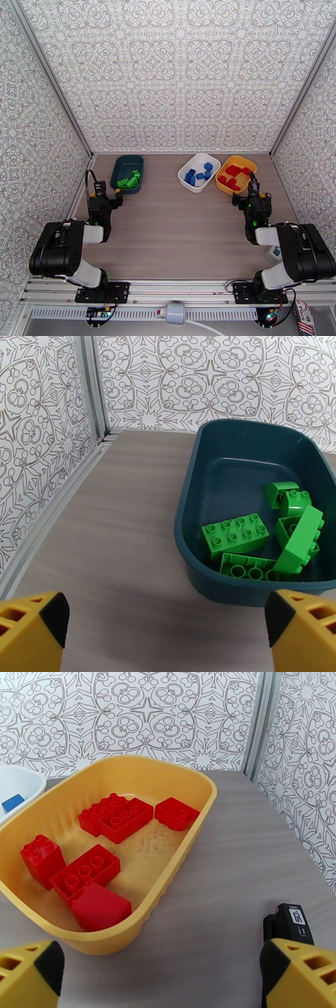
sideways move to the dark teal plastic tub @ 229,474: Right: 9 centimetres
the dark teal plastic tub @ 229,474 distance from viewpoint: 31 centimetres
